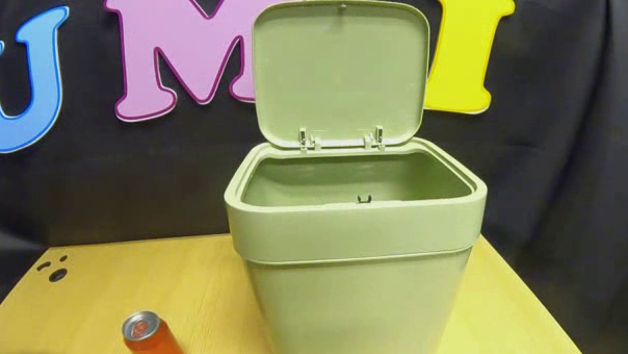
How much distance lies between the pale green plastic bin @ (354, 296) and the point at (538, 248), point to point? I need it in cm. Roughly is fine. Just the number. 68
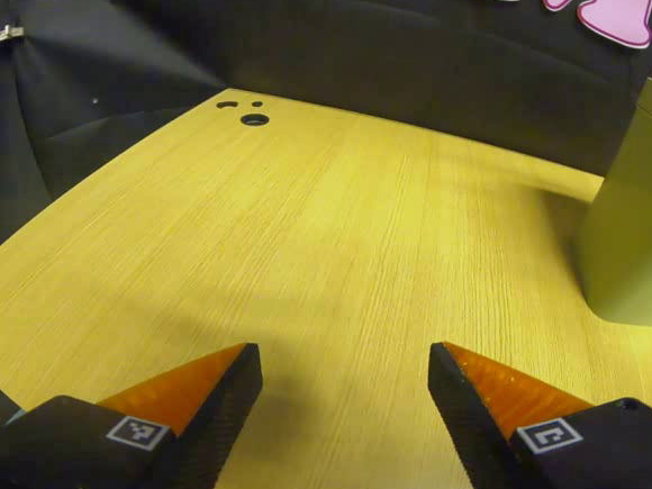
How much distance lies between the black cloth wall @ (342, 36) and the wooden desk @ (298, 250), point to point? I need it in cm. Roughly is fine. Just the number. 42
